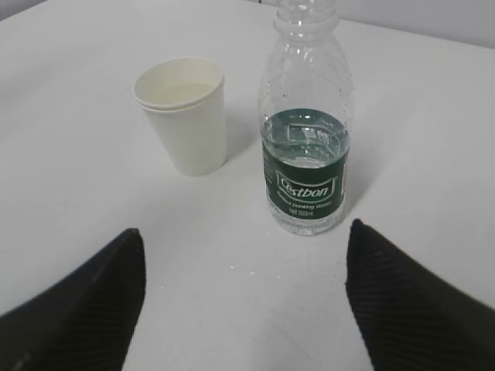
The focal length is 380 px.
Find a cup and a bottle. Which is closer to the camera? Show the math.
Cup: pixel (186, 116), depth ~ 29.2 cm
Bottle: pixel (305, 142), depth ~ 22.9 cm
Comparison: 22.9 < 29.2
Closer: bottle
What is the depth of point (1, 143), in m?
0.431
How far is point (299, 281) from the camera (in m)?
0.265
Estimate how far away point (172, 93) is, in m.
0.344
